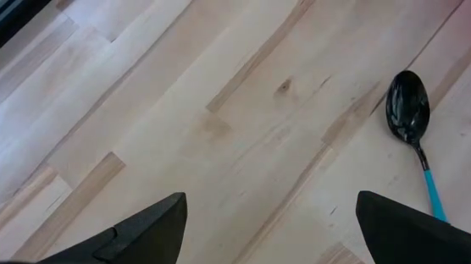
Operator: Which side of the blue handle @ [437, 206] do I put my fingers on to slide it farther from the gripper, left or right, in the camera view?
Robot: left
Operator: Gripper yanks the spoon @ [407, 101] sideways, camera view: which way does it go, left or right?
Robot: left
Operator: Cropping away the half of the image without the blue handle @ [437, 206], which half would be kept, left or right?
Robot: right
